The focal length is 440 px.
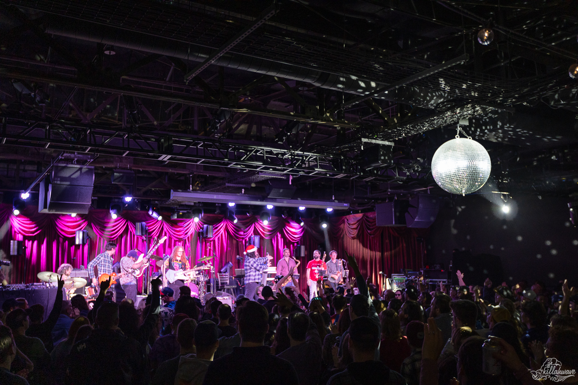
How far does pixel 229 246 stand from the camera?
1689 cm

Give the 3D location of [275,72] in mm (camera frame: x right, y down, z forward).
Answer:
(-168, -1463, 5438)

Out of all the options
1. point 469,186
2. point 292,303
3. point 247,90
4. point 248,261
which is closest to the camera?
point 292,303

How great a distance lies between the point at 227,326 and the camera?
3930 millimetres

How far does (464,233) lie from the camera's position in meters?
15.1

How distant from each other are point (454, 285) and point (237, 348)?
1265 cm

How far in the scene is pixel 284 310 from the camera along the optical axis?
4125 mm

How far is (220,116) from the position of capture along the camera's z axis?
8.06 meters

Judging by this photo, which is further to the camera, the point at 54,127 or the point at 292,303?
the point at 54,127

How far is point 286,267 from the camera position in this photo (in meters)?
13.0

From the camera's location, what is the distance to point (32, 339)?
10.6ft

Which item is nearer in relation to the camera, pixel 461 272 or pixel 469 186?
pixel 469 186

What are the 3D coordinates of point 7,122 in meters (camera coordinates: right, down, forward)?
(-4.68, -1.17, 7.40)

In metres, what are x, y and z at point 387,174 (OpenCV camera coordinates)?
(2.55, -0.45, 11.48)

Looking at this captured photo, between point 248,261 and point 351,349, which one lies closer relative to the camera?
point 351,349

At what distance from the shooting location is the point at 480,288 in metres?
12.0

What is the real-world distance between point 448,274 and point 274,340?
1202cm

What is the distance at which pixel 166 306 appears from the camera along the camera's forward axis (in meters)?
6.06

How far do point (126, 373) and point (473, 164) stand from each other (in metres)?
3.82

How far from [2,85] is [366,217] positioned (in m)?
13.1

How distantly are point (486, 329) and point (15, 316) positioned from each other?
3812mm

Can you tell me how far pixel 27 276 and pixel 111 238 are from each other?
2.60 m

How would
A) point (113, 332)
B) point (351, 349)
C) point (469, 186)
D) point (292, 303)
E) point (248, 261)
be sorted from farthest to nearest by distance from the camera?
point (248, 261) > point (469, 186) > point (292, 303) > point (113, 332) > point (351, 349)
